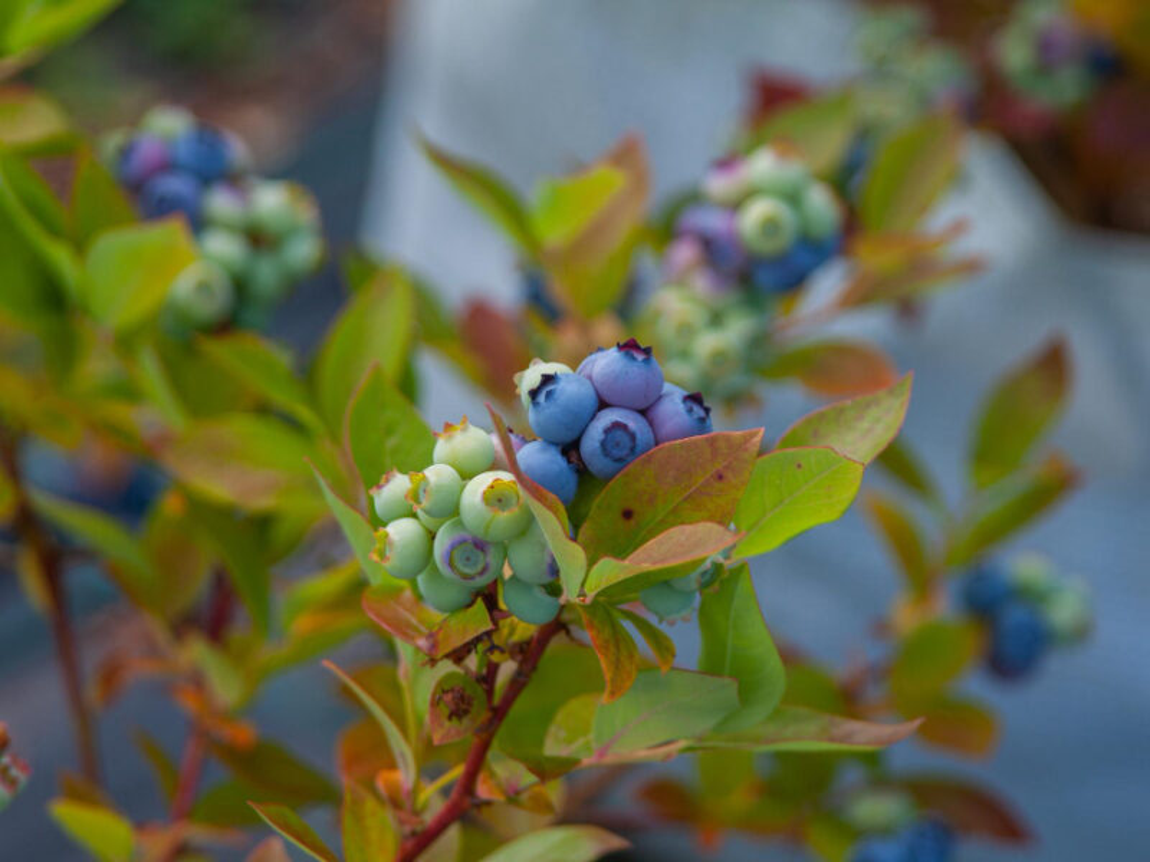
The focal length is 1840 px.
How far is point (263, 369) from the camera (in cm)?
43.2
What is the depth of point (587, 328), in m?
0.497
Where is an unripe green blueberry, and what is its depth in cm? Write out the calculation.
Pixel: (467, 555)
Endpoints: (436, 536), (499, 573)
Apparent size = √((499 - 436)² + (573 - 536)²) = 73 px
True size ≈ 1.3 cm
Depth = focal length × true size / apparent size = 1840 × 1.3 / 73 = 32.8 cm
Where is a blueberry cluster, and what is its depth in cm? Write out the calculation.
Pixel: (222, 219)
Endpoints: (147, 115), (276, 302)
Apparent size = √((276 - 147)² + (302 - 115)²) = 227 px
True size ≈ 5.9 cm
Depth = focal length × true size / apparent size = 1840 × 5.9 / 227 = 47.8 cm
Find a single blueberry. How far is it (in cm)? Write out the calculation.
Pixel: (614, 440)
Endpoints: (584, 463), (643, 418)
Apparent size = √((643 - 584)² + (463 - 418)²) = 74 px
True size ≈ 1.3 cm
Depth = focal length × true size / apparent size = 1840 × 1.3 / 74 = 32.3 cm
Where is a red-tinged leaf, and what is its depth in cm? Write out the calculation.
Pixel: (811, 733)
Endpoints: (696, 744), (917, 727)
Apparent size = √((917 - 696)² + (744 - 727)²) = 222 px
True size ≈ 4.1 cm
Depth = focal length × true size / apparent size = 1840 × 4.1 / 222 = 34.0 cm
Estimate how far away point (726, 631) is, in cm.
34.2
